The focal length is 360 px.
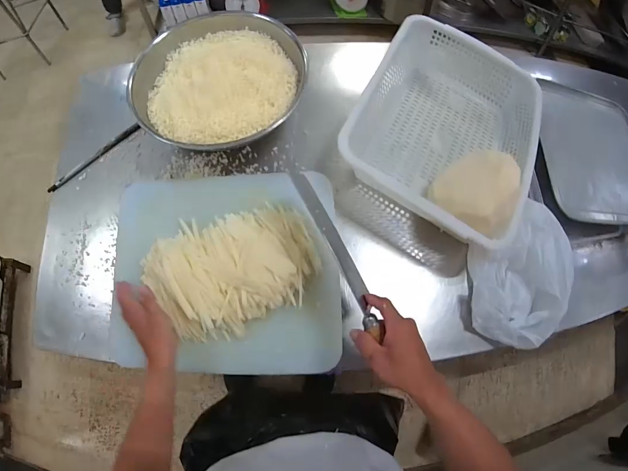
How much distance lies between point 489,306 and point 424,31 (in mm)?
564

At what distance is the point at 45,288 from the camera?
23.19 inches

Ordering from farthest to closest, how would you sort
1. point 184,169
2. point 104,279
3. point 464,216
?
point 184,169 > point 104,279 > point 464,216

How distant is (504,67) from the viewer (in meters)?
0.67

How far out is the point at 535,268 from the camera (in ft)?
1.89

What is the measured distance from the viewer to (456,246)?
649 millimetres

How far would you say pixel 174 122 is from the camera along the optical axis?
1.945 feet

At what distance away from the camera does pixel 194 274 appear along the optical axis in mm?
525

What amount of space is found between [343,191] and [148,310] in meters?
0.40

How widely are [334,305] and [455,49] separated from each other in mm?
615

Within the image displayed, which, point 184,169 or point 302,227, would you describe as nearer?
point 302,227

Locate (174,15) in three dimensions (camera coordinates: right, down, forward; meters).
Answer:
(-0.665, -1.147, 1.520)

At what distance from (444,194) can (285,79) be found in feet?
1.17

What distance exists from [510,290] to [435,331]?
161mm

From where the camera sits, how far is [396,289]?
24.19 inches

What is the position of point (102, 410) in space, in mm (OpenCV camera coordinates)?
(-850, 798, 1236)

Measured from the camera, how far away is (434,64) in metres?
0.76

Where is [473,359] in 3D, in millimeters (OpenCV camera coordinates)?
(732, 541, 1423)

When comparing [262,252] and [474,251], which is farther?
[474,251]

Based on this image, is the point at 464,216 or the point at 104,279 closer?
the point at 464,216

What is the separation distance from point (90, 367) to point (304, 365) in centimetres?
126.4

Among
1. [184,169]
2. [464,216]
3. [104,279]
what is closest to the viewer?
[464,216]

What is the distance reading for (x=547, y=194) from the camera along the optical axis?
0.64m
